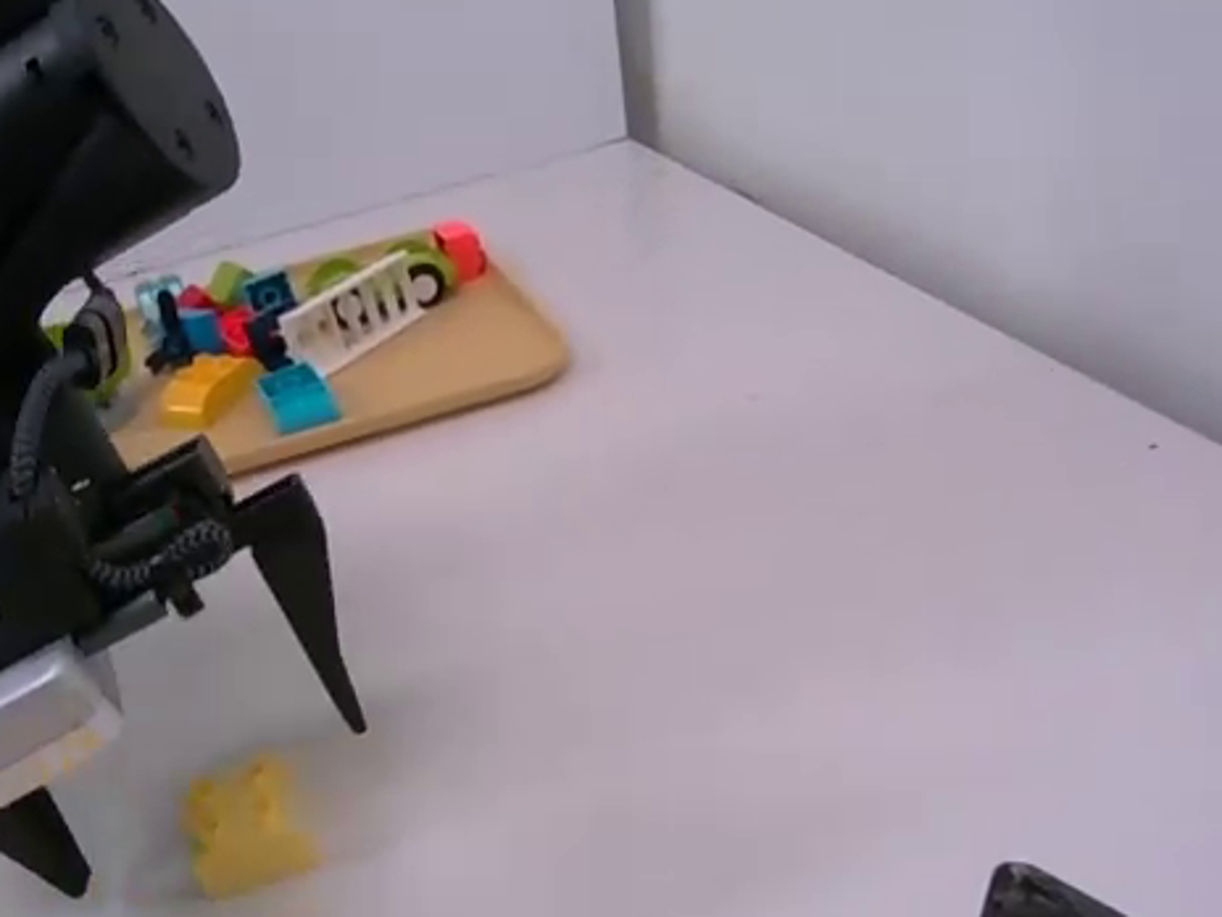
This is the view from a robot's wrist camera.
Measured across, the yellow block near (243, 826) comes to 1.3 inches.
